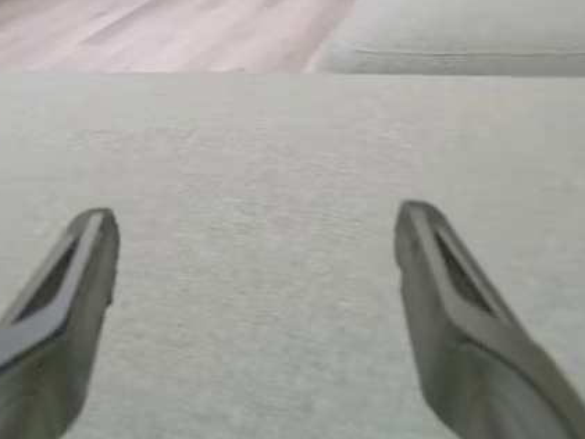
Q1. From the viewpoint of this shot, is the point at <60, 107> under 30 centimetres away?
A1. No.

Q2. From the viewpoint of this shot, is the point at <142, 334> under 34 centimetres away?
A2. Yes.

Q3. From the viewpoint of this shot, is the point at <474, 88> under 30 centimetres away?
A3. No.

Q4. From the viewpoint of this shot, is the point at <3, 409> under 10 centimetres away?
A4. Yes.

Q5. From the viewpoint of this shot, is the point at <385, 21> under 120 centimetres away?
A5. Yes.

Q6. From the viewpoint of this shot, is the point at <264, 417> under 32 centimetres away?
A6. Yes.

